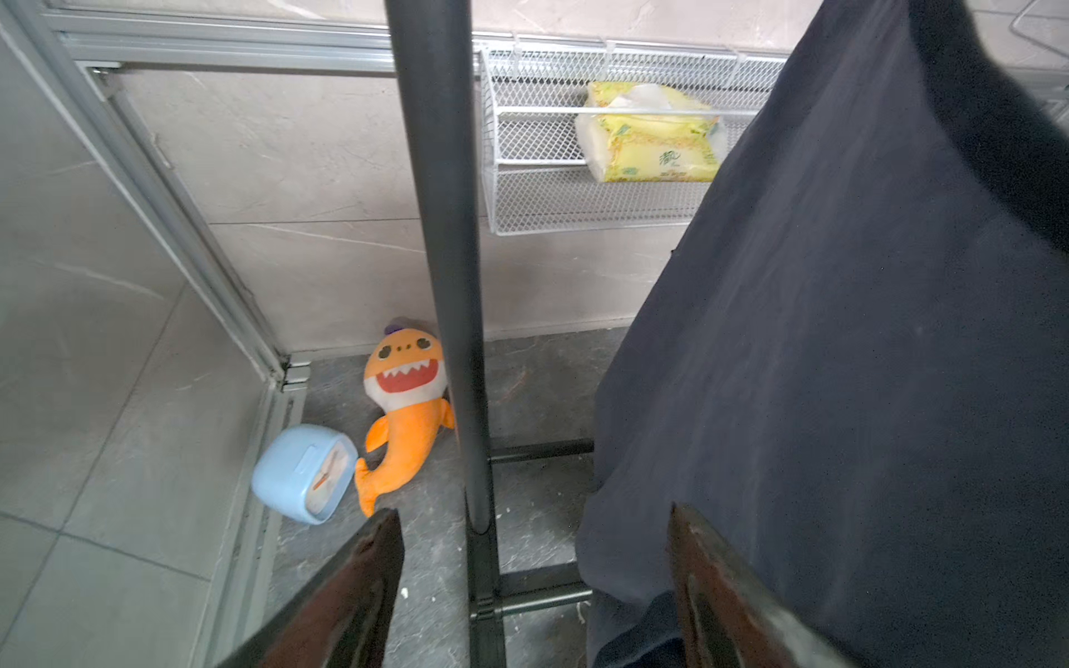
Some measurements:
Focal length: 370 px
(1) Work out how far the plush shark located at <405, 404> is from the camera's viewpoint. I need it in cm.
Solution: 50.3cm
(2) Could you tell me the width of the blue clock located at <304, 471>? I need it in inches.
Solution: 4.2in
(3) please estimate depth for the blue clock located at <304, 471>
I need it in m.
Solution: 0.415m
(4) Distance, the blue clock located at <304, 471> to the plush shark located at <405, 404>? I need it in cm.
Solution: 13.0cm
